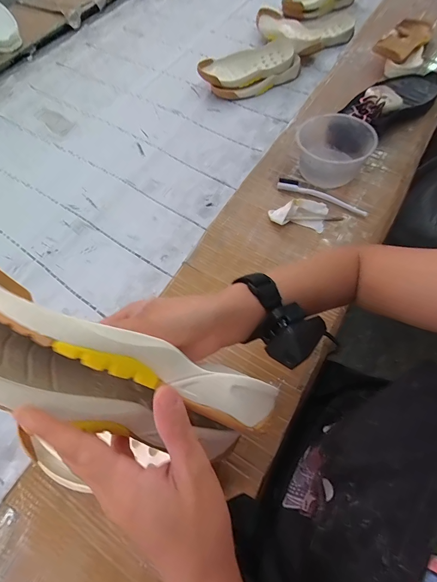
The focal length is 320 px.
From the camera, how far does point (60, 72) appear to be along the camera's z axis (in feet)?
3.076

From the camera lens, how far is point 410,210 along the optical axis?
1120 millimetres

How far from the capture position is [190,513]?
0.173m

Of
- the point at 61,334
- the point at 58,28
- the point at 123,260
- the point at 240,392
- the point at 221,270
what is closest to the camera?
the point at 61,334

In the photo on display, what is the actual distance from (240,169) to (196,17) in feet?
2.309

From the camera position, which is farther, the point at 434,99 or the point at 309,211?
the point at 434,99

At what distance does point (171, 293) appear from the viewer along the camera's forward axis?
518 millimetres

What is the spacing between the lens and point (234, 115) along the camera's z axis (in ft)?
2.611

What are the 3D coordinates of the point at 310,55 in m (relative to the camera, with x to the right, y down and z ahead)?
(0.269, -0.689, 0.931)

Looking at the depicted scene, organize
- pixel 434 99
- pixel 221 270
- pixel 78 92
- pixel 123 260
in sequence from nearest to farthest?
pixel 221 270 → pixel 123 260 → pixel 434 99 → pixel 78 92

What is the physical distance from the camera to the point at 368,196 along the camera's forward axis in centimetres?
59.3

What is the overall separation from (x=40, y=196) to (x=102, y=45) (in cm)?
66.3

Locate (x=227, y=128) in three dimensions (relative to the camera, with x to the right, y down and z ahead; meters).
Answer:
(0.021, -0.392, 0.767)

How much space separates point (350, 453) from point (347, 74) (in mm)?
931

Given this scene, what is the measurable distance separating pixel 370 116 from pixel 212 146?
334mm

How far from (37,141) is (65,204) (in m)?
0.244

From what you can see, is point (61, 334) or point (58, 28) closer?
point (61, 334)

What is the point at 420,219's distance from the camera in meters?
1.110

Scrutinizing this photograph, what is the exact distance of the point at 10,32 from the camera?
3.017 ft

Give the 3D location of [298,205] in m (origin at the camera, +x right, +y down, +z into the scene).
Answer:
(0.142, -0.152, 0.566)

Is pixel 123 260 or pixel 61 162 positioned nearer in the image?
pixel 123 260

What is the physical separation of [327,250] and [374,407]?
1.001ft

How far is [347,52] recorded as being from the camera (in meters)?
0.833
